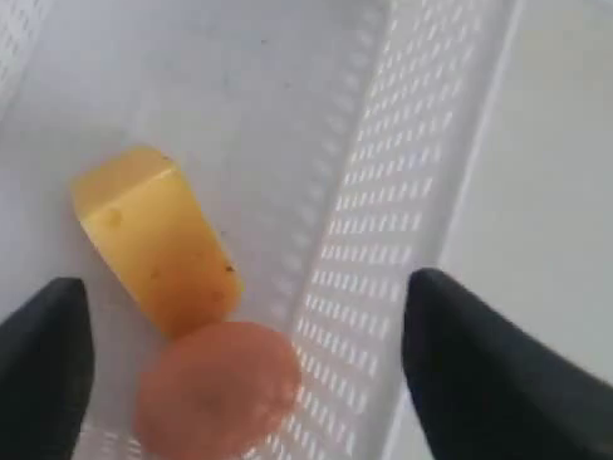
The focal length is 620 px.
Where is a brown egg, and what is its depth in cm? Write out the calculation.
Position in the image: (216, 392)
Edges: (142, 445), (289, 340)
Apparent size = √((289 - 142)² + (445 - 340)²) = 181 px
Real size ≈ 5.5 cm
Distance = focal length · real size / apparent size = 620 · 5.5 / 181 = 18.8 cm
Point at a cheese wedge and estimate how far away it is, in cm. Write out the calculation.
Position in the image: (153, 239)
Edges: (111, 269), (205, 218)
Apparent size = √((205 - 111)² + (269 - 218)²) = 107 px
Real size ≈ 3.3 cm
Distance = focal length · real size / apparent size = 620 · 3.3 / 107 = 19.1 cm
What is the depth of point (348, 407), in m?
0.17
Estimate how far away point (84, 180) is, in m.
0.22
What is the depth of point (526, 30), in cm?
26.6
